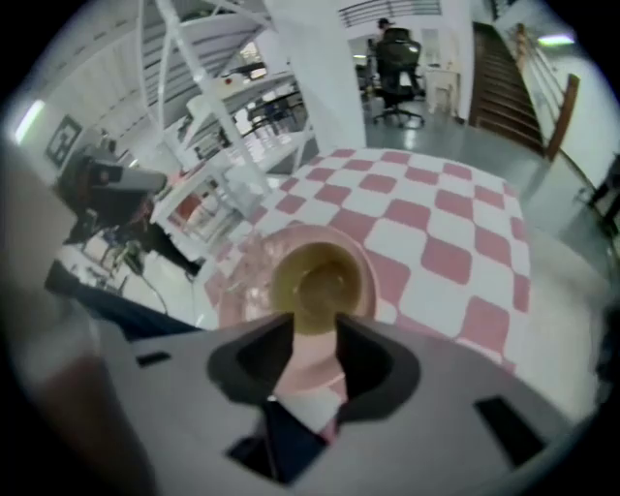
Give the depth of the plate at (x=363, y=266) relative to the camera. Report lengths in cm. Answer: 18.4
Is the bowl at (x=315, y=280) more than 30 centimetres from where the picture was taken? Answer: no
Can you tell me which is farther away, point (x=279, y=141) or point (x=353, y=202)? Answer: point (x=279, y=141)
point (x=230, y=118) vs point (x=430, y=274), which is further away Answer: point (x=230, y=118)
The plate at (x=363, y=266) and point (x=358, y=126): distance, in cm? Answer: 95.3
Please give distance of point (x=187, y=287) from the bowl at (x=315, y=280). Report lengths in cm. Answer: 186.9
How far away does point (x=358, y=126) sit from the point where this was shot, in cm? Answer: 73.1
